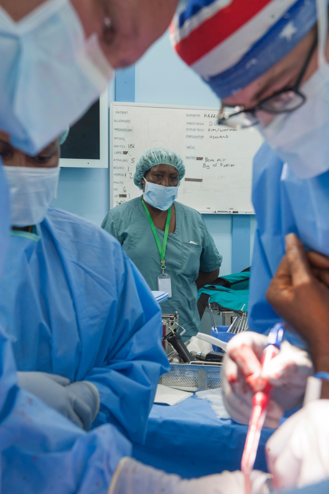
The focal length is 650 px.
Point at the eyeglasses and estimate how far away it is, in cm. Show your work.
Position in the image: (268, 104)
Edge pixels: (219, 124), (317, 43)
Apparent size = √((317 - 219)² + (124 - 43)²) = 127 px
Real size ≈ 15.0 cm
Depth = focal length · real size / apparent size = 650 · 15.0 / 127 = 76.8 cm
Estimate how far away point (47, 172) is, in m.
0.85
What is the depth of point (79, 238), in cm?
92.2
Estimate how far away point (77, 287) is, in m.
0.88
